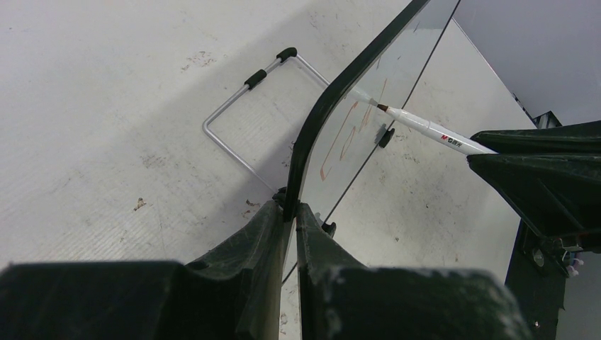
Could you estimate how far the marker at (436, 132) is from the fingertips of the gripper?
11.8cm
